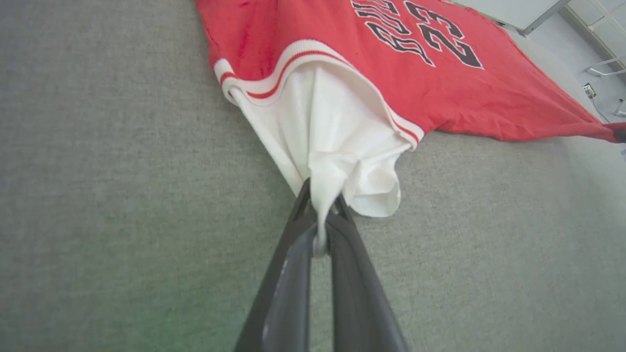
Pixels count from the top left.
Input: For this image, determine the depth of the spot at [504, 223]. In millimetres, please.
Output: ~178 mm
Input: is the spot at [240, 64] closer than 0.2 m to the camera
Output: yes
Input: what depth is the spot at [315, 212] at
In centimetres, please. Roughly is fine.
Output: ~8 cm
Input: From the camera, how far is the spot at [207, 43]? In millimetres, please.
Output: ~142 mm
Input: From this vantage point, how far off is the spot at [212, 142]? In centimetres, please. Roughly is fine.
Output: ~12 cm
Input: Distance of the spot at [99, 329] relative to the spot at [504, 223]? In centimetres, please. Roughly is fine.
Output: ~25 cm
